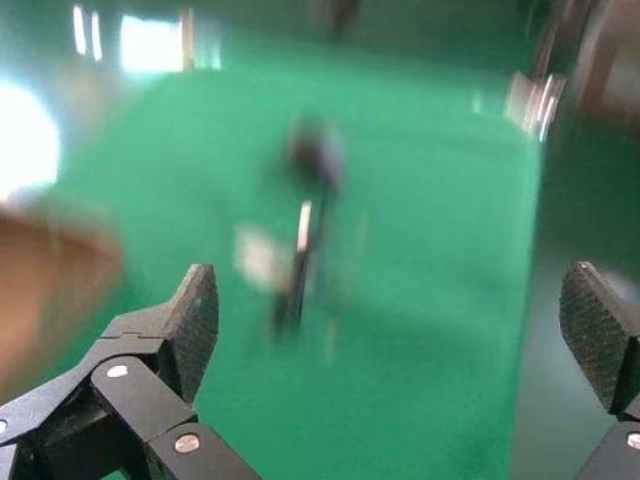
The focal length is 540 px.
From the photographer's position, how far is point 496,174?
0.475 metres

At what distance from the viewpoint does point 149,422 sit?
93 millimetres

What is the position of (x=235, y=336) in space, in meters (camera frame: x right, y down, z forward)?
(-0.063, 0.074, 0.410)

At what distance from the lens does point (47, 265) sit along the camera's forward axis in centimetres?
44.9

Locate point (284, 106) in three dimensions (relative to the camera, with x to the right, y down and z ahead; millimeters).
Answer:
(-34, -132, 534)

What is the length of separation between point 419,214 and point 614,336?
344 millimetres

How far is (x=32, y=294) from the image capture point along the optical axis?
43.6cm

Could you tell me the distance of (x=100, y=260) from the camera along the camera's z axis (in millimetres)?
450

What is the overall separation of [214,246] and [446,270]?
193mm

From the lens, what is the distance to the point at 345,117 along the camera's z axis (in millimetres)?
524

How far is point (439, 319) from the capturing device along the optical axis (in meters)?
0.405

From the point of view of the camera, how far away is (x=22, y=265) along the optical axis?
449mm

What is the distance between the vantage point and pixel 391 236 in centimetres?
44.8

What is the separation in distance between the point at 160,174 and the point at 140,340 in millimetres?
397

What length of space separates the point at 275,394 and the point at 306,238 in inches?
5.19

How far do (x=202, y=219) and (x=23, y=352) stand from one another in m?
0.167

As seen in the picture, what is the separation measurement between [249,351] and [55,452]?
31.0cm

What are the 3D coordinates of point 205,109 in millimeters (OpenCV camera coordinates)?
(-111, -127, 535)
